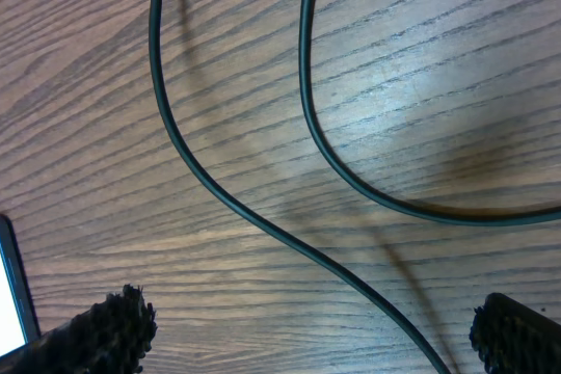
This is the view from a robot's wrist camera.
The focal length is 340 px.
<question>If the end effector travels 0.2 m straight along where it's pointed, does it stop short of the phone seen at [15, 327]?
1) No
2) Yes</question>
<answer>1</answer>
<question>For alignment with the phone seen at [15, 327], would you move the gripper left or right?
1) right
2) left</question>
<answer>2</answer>
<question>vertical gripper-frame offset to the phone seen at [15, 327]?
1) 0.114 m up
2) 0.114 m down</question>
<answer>2</answer>
